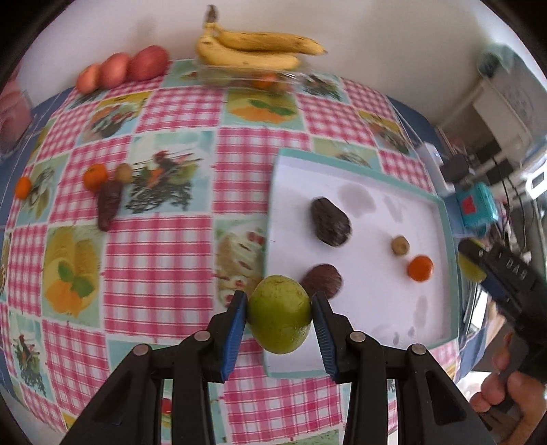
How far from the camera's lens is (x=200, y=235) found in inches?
7.97

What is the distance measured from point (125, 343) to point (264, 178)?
0.24 metres

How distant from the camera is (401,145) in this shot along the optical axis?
1.057ft

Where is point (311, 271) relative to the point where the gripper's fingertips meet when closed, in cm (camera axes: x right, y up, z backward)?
(3.2, 0.6, -6.1)

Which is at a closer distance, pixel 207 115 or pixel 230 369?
pixel 230 369

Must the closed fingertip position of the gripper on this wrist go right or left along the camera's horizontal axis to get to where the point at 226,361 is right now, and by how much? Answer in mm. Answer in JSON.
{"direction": "left", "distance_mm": 19}

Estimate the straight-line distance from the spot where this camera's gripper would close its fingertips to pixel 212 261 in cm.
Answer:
9.3

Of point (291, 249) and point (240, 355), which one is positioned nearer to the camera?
point (240, 355)

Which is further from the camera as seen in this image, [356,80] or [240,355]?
[356,80]

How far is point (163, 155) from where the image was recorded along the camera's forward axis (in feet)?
0.71

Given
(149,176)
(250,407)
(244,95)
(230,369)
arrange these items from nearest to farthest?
(230,369) < (250,407) < (149,176) < (244,95)

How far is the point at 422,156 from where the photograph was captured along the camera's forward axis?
13.36 inches

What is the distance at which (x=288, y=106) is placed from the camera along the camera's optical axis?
0.28 metres

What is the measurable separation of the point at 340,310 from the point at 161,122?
331 mm

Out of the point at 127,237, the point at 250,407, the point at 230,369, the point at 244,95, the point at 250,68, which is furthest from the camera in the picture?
the point at 244,95

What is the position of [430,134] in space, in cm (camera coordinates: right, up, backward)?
(42.5, 29.4, -41.0)

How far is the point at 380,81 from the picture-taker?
0.37 metres

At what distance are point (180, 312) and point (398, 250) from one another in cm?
26.0

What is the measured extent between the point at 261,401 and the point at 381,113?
54.0 centimetres

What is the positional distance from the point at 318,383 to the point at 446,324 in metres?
0.23

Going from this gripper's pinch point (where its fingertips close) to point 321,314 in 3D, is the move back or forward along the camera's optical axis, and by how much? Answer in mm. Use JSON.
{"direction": "back", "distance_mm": 34}

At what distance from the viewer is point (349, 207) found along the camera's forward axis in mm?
250

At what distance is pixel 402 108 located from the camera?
1.328 ft

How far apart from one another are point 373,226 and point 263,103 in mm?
242

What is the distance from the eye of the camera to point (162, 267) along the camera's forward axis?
18.4cm

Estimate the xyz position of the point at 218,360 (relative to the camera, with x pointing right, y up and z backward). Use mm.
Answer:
(-22, -45, -67)

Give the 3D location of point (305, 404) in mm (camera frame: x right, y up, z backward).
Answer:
(30, -172, -171)
